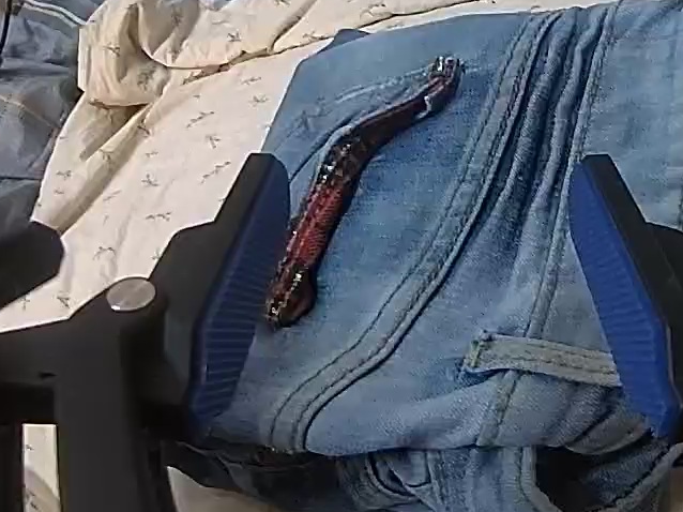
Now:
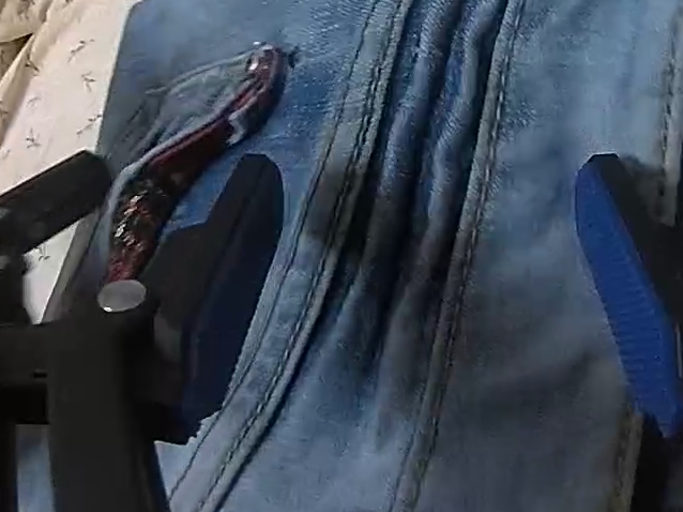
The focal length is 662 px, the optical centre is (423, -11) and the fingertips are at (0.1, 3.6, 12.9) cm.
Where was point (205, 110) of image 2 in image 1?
[396, 99]
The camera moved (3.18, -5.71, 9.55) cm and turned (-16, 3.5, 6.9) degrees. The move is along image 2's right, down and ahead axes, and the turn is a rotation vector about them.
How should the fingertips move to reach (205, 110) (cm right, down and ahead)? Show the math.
Same point in image 1: (396, 99)
Lens distortion: small
Corrected for the turn = (396, 99) rotated by (16, -3.5, -6.9) degrees = (358, -82)
Disparity in y = -82 - 110 = -192 px
Pixels from centre = -82 - (-11) = -71 px
Depth = (focal length * move down - pixels from centre * move ahead) / disparity = (662 * (-5.71) - (-71) * 9.55) / (-192) = (-3780.02 - (-678.05)) / (-192) = -3101.97 / (-192) = 16.2 cm
Right of the camera ~ -5.6 cm
Down from the camera ~ 3.1 cm
From the fingertips = (right, down, depth) - fingertips = (-5.6, 3.1, 16.2) - (0.1, 3.6, 12.9) = (-5.7, -0.5, 3.3) cm
Would closing now pinch that exact spot? no
